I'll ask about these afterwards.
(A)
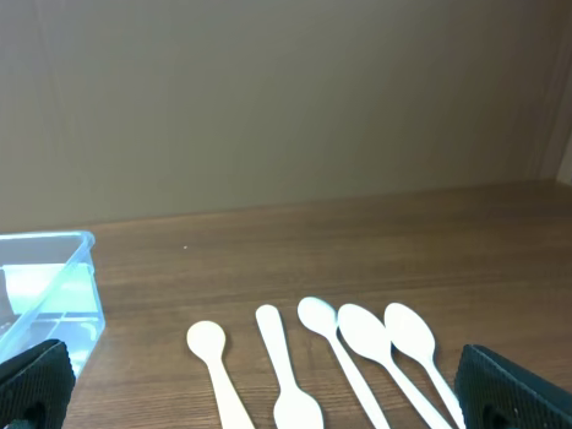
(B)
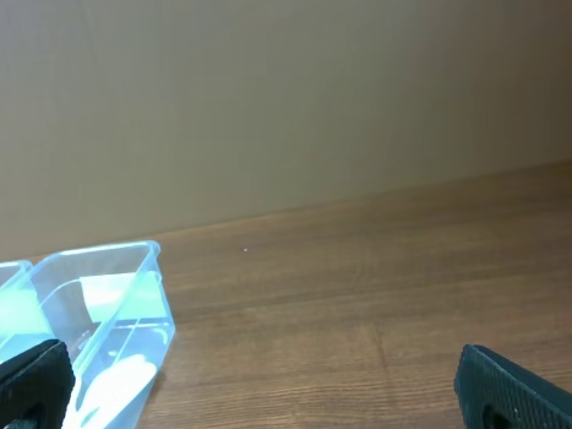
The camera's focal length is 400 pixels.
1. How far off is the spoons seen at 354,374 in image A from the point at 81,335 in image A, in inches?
About 10.1 inches
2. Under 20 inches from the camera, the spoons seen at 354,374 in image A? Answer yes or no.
Yes
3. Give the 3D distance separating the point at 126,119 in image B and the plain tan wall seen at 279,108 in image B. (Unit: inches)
About 8.6 inches
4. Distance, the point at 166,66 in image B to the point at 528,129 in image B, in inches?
About 20.6 inches
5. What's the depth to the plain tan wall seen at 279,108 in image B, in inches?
About 21.9 inches
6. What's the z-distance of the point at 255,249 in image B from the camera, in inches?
About 21.2 inches
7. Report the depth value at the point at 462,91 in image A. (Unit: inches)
About 23.7 inches
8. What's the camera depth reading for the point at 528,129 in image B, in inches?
About 23.5 inches
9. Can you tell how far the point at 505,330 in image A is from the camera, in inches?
About 14.5 inches
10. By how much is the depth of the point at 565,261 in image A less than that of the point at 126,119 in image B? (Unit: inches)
3.3 inches
